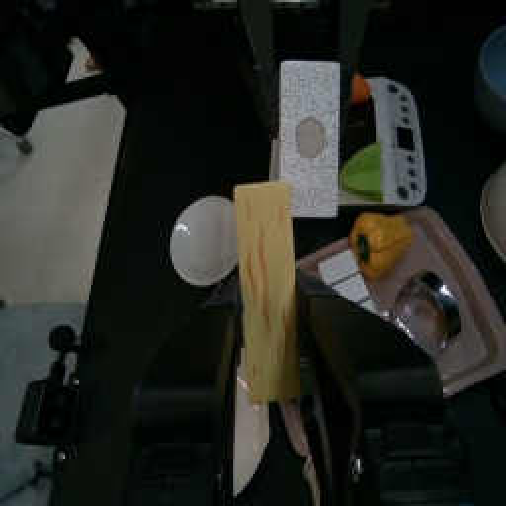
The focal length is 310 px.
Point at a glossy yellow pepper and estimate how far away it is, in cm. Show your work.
Position in the image: (376, 242)
Edge pixels: (350, 246), (408, 246)
Size in pixels = 408 - 350 = 58 px
True size ≈ 5.7 cm
Distance from the camera = focal length · true size / size in pixels = 310 · 5.7 / 58 = 30.5 cm
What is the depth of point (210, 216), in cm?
39.9
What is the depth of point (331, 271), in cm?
30.8
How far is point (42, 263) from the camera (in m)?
1.170
